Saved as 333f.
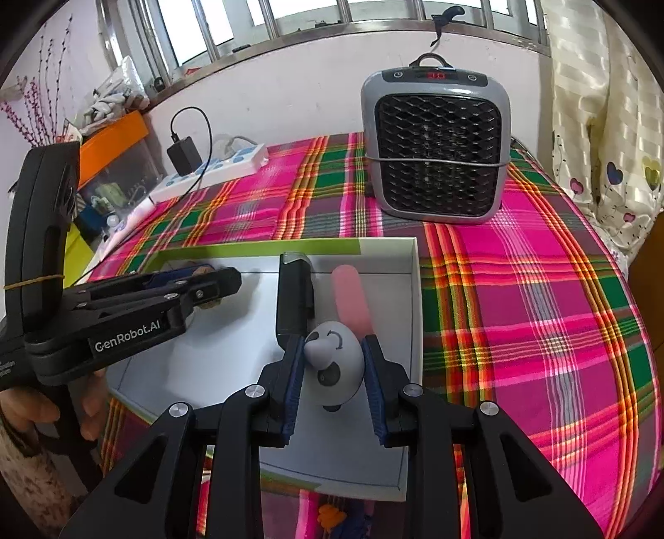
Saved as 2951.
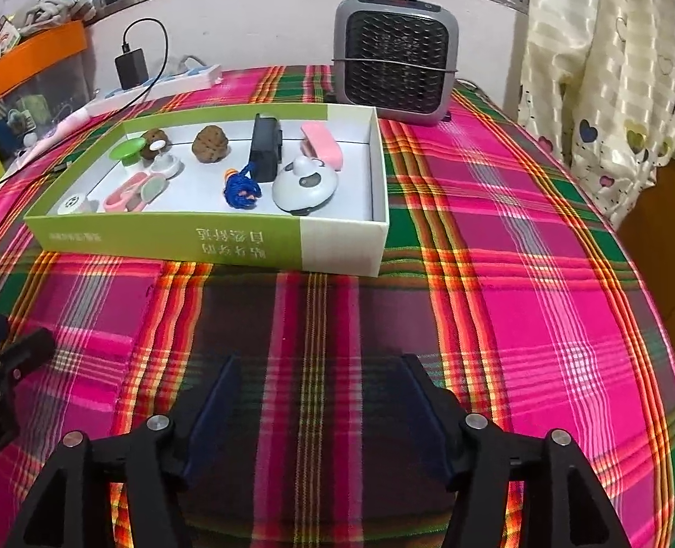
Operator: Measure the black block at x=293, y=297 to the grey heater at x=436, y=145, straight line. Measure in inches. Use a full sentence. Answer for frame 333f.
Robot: distance from the black block at x=293, y=297 to the grey heater at x=436, y=145 is roughly 5.7 in
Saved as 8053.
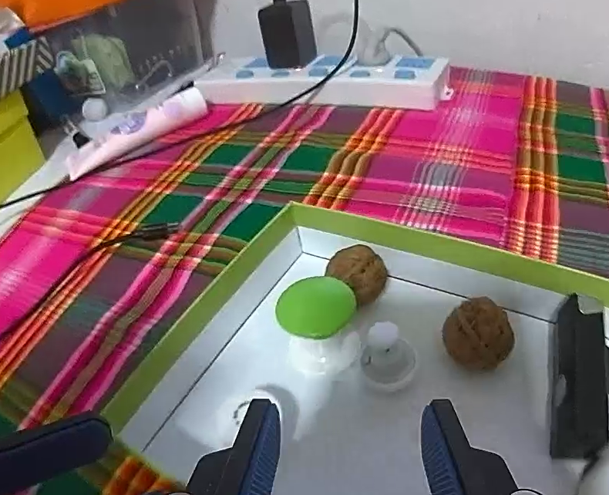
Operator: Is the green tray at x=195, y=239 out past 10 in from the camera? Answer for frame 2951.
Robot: No
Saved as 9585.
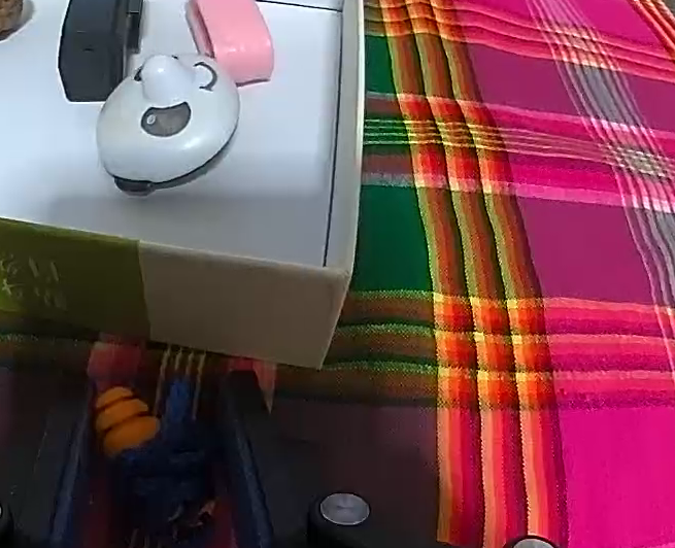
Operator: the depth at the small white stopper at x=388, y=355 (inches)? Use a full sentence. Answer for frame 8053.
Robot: The picture puts the small white stopper at x=388, y=355 at a depth of 7.1 in.
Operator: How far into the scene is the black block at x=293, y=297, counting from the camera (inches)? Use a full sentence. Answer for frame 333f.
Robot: From where the picture was taken, the black block at x=293, y=297 is about 6.1 in away.
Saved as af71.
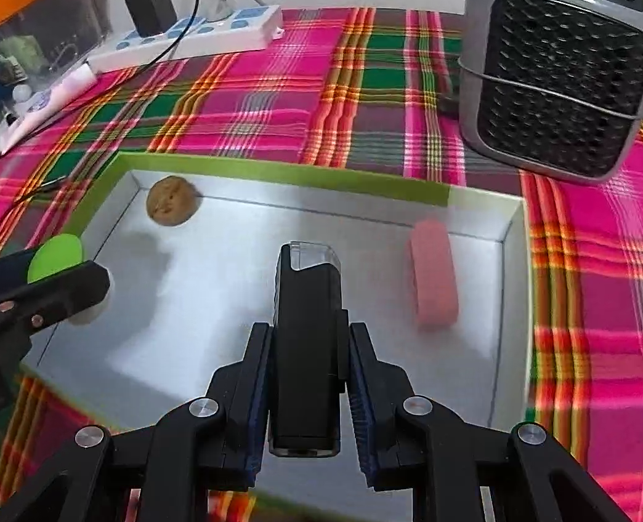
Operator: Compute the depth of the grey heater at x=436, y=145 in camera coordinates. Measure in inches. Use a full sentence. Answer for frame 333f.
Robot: Seen from the camera, the grey heater at x=436, y=145 lies at a depth of 6.0 in.
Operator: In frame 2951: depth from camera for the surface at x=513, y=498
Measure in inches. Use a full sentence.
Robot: The surface at x=513, y=498 lies at roughly 3.4 in from the camera.
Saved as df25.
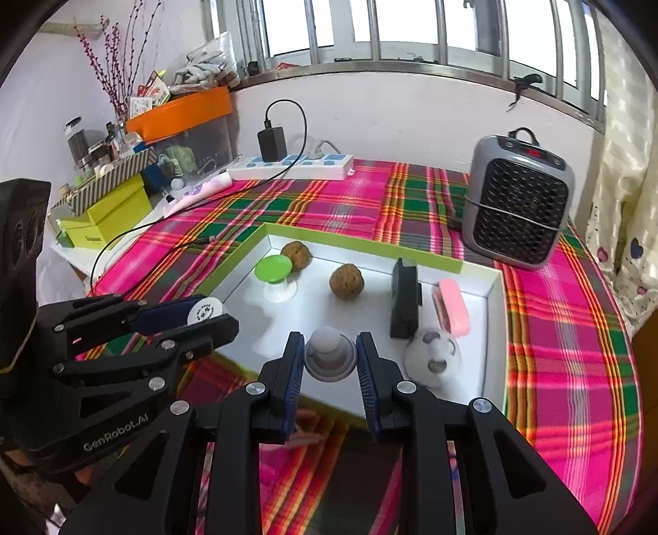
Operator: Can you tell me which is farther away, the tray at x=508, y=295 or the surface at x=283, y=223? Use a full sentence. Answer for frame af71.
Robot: Of the tray at x=508, y=295 and the surface at x=283, y=223, the one farther from the camera is the surface at x=283, y=223.
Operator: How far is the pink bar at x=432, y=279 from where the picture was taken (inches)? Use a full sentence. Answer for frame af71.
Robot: The distance between the lens and the pink bar at x=432, y=279 is 6.1 in.
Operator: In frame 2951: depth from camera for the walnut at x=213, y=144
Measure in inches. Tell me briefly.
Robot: The walnut at x=213, y=144 is at a depth of 8.0 in.
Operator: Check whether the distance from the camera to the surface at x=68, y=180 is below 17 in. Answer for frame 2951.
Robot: Yes
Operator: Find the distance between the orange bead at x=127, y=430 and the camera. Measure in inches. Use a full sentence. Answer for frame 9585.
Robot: The estimated depth of the orange bead at x=127, y=430 from the camera is 4.1 in.
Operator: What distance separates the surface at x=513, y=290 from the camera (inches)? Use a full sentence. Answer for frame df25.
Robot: In camera coordinates, the surface at x=513, y=290 has a depth of 8.0 in.
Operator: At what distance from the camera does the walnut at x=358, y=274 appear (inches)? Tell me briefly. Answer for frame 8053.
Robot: The depth of the walnut at x=358, y=274 is 8.5 in.
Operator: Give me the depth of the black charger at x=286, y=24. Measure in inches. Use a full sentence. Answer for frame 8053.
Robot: The camera depth at the black charger at x=286, y=24 is 16.3 in.
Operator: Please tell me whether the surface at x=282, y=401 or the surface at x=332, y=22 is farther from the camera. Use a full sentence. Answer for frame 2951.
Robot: From the camera's viewpoint, the farther of the surface at x=282, y=401 and the surface at x=332, y=22 is the surface at x=332, y=22.
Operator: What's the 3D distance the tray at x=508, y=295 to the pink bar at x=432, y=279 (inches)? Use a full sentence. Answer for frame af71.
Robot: The distance from the tray at x=508, y=295 to the pink bar at x=432, y=279 is 1.6 in.
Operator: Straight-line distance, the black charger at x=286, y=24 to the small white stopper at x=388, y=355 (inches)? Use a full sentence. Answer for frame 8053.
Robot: The black charger at x=286, y=24 and the small white stopper at x=388, y=355 are 13.7 in apart.
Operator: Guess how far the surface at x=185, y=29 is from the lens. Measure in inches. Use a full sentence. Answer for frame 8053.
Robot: Along the camera's viewing axis, the surface at x=185, y=29 is 22.7 in out.
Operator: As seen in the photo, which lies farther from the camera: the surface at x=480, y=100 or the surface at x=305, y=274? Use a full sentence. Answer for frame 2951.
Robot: As for the surface at x=480, y=100 and the surface at x=305, y=274, the farther away is the surface at x=480, y=100.
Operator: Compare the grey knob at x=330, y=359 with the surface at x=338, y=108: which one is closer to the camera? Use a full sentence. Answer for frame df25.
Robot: Out of the grey knob at x=330, y=359 and the surface at x=338, y=108, closest to the camera is the grey knob at x=330, y=359.
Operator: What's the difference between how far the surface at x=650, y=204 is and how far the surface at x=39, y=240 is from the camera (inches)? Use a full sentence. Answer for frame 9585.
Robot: Relative to the camera, the surface at x=650, y=204 is deeper than the surface at x=39, y=240 by 3.2 in.
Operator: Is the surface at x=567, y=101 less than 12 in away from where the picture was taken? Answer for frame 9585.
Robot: Yes
